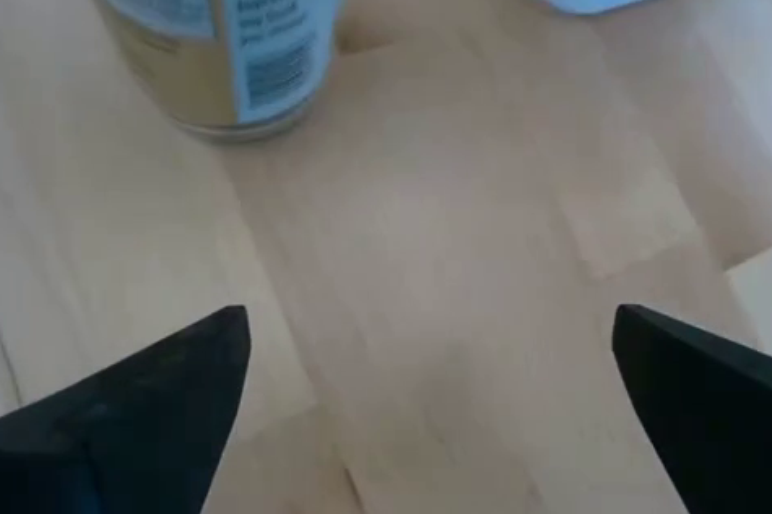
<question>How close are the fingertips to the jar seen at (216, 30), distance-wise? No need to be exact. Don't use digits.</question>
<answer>seventy-six millimetres</answer>
